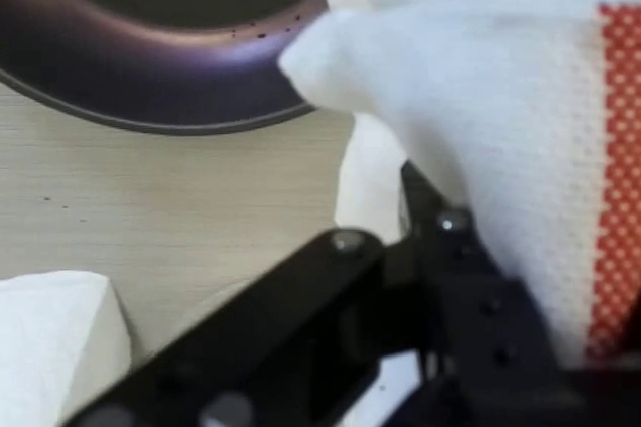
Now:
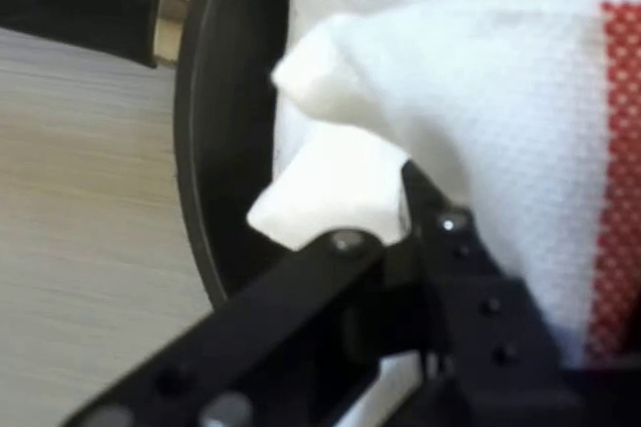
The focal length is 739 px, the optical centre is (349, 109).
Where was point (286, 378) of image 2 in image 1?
on the gripper
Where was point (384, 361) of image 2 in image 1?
moved
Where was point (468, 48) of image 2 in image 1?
moved
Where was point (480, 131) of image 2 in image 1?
moved
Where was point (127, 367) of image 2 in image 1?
out of view
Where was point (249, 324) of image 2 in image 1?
on the gripper
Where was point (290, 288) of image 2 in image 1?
on the gripper
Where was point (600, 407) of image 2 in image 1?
on the gripper
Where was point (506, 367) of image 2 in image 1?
on the gripper
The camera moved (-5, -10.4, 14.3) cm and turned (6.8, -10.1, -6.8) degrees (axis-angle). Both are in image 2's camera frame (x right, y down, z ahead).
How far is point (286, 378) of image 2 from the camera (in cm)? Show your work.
Match in image 1: it moves with the camera, so can't triangulate
Estimated depth: about 9.6 cm
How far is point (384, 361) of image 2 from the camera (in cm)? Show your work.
Match in image 1: it moved, so can't triangulate
Estimated depth: about 12.3 cm
